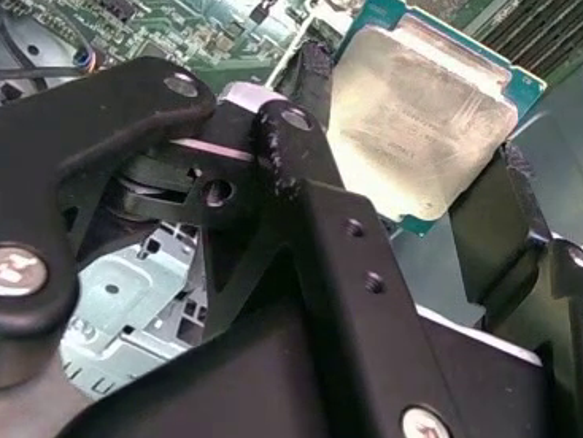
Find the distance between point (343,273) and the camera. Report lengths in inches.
3.0 inches
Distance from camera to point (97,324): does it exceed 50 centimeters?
No
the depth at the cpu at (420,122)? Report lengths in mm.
140 millimeters
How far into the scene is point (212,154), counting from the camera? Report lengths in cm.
10.4 centimeters
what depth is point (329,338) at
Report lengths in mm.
72 millimeters
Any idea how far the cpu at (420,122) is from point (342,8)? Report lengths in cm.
16.0 centimeters
